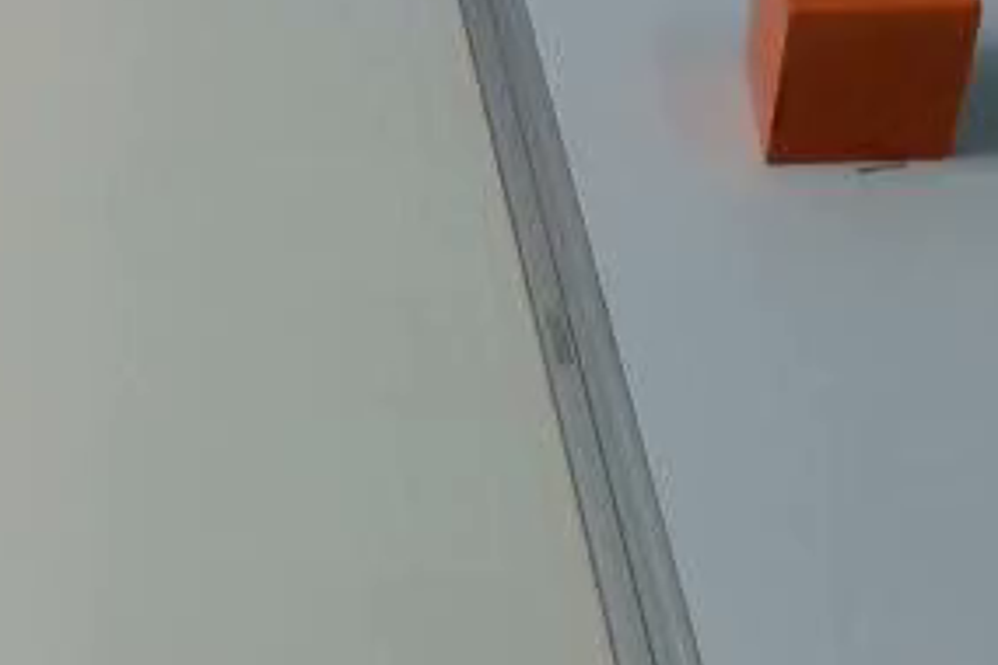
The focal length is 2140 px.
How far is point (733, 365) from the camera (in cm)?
55.0
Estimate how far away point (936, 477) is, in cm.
52.2
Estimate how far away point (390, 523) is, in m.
0.527
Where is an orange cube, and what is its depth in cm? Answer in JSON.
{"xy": [870, 5], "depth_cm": 55.5}
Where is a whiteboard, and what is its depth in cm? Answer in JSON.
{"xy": [985, 411], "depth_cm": 53.7}
